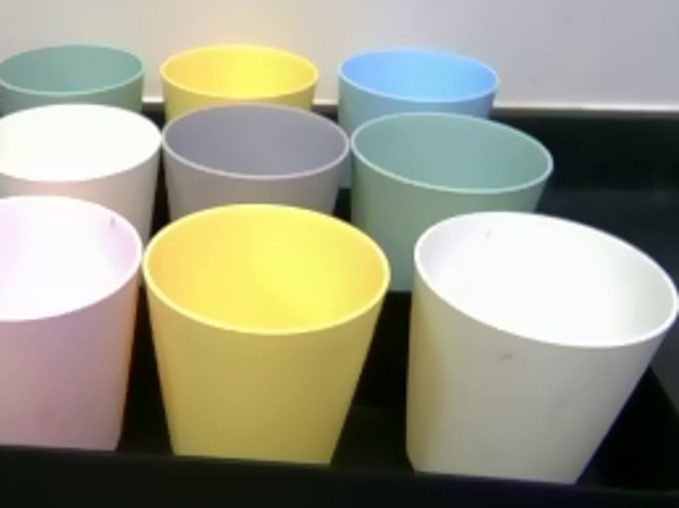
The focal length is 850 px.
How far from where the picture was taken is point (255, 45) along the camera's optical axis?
482mm

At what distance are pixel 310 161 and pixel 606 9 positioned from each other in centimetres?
20.9

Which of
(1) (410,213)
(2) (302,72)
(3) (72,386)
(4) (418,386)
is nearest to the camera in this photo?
(3) (72,386)

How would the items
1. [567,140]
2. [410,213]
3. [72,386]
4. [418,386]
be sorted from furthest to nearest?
[567,140], [410,213], [418,386], [72,386]

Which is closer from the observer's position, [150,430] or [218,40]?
[150,430]

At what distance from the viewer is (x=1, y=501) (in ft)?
0.859

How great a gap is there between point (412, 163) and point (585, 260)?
10.3 centimetres

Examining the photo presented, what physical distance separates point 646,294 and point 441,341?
69mm

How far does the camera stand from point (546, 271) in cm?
32.2

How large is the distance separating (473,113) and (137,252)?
0.208 meters

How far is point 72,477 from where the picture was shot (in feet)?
0.845

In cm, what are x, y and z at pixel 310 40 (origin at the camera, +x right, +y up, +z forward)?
(-1.8, 11.9, 49.1)

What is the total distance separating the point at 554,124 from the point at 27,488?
14.27 inches

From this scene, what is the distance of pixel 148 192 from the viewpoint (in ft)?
1.130

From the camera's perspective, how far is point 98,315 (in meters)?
0.248

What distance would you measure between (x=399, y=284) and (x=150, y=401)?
0.374 ft

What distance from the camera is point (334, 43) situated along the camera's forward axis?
49.4 centimetres

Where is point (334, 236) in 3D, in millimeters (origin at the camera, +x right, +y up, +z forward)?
(-3, 6, 301)

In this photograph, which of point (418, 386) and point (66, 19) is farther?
point (66, 19)

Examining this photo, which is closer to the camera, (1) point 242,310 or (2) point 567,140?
(1) point 242,310

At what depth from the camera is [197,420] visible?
27.5 cm

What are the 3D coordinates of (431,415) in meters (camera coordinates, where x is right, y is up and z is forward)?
(0.029, -0.054, 0.297)

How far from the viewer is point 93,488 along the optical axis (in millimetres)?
261
